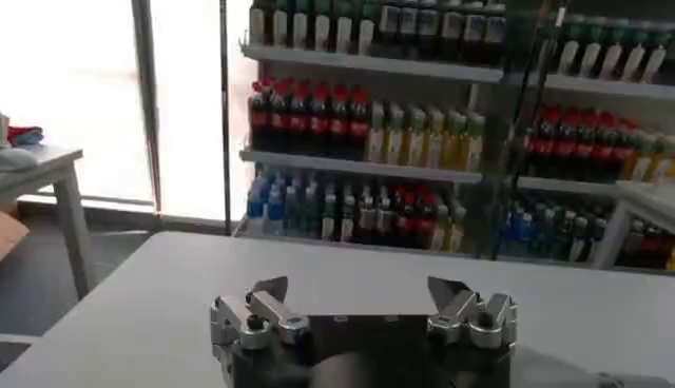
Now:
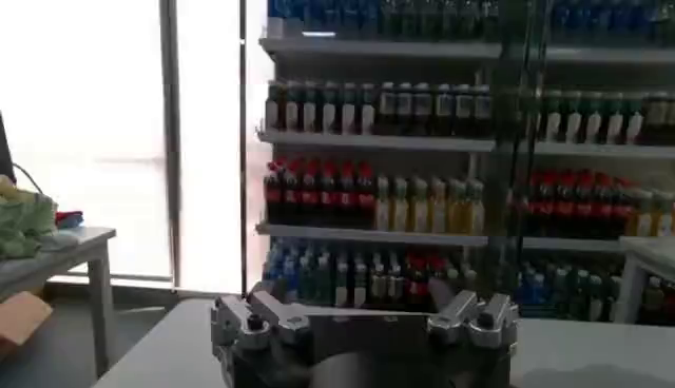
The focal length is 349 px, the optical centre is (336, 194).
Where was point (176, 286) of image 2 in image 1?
[158, 210]
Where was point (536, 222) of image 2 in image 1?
[533, 162]
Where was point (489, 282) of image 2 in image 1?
[479, 220]
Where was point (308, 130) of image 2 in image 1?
[298, 46]
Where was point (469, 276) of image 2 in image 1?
[460, 213]
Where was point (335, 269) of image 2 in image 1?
[323, 200]
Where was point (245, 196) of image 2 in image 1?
[227, 119]
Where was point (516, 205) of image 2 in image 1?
[516, 143]
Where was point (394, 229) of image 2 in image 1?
[387, 161]
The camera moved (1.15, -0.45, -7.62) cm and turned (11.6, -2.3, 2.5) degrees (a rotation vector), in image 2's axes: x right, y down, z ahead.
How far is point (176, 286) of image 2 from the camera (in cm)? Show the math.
In image 1: (158, 210)
Lens distortion: small
With the camera's turn undone = (158, 210) rotated by (-11.6, 2.3, -2.5) degrees = (172, 289)
Disparity in x = 172 − 176 = -4 px, too small to triangulate
Estimated depth ≈ 210.2 cm
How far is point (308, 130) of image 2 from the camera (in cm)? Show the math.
In image 1: (298, 46)
Lens distortion: small
With the camera's turn undone = (298, 46) rotated by (-11.6, 2.3, -2.5) degrees = (310, 125)
Disparity in y = 125 − 130 = -5 px, too small to triangulate
Estimated depth ≈ 132.9 cm
